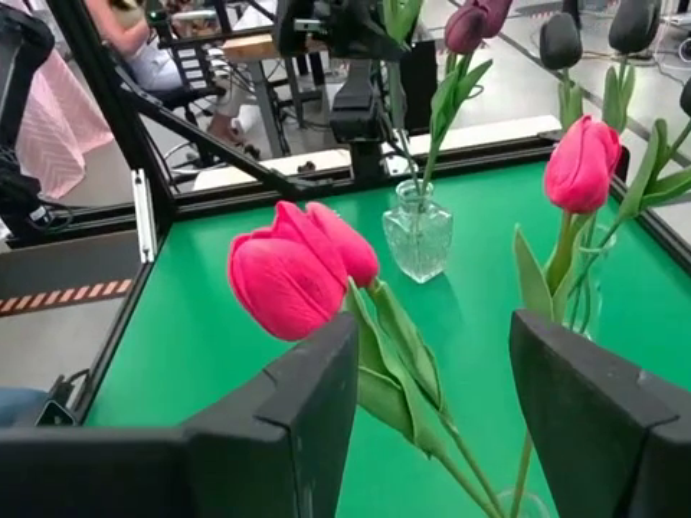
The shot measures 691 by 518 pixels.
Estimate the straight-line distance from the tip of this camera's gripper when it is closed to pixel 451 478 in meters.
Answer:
0.349

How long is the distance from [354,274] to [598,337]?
401 mm

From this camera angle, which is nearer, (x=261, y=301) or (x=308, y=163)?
(x=261, y=301)

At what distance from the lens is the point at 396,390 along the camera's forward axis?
0.206 meters

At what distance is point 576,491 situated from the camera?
0.242 feet

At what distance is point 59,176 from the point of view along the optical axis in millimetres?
3045

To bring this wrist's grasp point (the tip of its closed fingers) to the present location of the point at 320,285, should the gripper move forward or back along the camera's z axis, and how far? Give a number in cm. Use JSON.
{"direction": "forward", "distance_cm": 6.2}

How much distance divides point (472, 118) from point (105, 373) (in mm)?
2691

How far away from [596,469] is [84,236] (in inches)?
37.55

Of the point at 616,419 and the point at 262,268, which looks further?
the point at 262,268

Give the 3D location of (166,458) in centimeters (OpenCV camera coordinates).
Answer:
(-1.3, 1.5, 3.6)

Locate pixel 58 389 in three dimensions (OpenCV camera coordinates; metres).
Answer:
(-0.307, 0.140, 0.528)

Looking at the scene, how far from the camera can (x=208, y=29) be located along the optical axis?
6.538ft

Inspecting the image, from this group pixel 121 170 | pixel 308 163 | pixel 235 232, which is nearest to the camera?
pixel 235 232

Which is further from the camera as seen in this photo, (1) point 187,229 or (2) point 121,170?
(2) point 121,170

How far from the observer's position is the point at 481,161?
80.4 cm

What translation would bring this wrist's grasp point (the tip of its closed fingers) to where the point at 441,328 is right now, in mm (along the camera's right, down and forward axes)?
(92, 64, 429)

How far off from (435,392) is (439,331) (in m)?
0.300

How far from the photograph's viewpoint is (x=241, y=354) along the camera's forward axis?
562 millimetres

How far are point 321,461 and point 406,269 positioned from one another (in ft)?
1.782

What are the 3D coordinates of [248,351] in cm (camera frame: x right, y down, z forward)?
(-11.3, 11.0, 56.4)

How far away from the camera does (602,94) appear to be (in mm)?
2839

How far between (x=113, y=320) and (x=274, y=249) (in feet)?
1.943

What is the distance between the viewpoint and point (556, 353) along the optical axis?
7.8 centimetres

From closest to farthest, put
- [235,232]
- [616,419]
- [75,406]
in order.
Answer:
[616,419], [75,406], [235,232]

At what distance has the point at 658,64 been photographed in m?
3.134

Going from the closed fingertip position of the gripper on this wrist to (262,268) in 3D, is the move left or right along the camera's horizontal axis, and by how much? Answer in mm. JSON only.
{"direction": "left", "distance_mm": 47}
